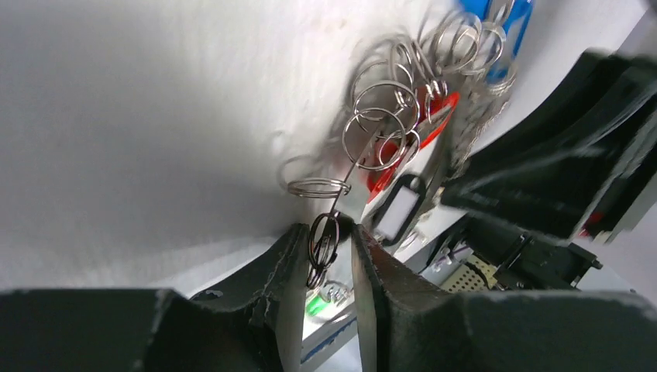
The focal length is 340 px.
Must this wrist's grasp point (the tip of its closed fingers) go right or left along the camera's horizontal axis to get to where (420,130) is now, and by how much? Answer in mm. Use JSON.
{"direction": "right", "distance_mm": 39}

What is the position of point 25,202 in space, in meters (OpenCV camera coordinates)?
(-0.060, 0.003, 0.065)

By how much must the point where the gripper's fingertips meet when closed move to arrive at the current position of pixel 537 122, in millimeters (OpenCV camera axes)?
(123, -58, 50)

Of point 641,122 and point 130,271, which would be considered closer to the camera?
point 130,271

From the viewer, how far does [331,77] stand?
10.6cm

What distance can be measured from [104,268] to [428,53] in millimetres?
132

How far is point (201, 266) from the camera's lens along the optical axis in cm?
11.7

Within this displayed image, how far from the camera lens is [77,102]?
0.06 m

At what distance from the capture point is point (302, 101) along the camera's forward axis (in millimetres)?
103

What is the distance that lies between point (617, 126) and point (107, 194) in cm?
21.3

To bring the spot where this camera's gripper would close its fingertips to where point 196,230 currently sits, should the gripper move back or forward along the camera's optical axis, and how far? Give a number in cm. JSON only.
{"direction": "back", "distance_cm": 4.5}

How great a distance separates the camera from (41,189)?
6.6cm

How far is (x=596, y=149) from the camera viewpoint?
0.582ft

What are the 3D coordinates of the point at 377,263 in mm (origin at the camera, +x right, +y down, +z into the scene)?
(13, 21, 96)

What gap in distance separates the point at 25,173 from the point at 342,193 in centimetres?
10.2

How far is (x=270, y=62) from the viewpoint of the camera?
0.286 feet

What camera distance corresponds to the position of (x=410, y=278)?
0.09 metres

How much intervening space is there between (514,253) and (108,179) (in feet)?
1.49

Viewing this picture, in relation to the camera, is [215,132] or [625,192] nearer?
[215,132]

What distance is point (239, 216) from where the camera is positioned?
11.4 centimetres

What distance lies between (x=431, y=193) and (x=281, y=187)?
0.431 feet

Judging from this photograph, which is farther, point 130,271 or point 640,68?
point 640,68

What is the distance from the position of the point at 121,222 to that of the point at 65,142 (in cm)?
2.6

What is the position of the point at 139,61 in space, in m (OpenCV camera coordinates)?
(-0.038, -0.025, 0.066)

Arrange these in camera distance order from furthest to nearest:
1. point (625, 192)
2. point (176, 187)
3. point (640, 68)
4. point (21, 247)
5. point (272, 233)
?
point (625, 192), point (640, 68), point (272, 233), point (176, 187), point (21, 247)

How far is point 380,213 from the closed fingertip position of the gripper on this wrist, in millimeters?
44

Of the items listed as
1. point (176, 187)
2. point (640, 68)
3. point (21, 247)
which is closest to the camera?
point (21, 247)
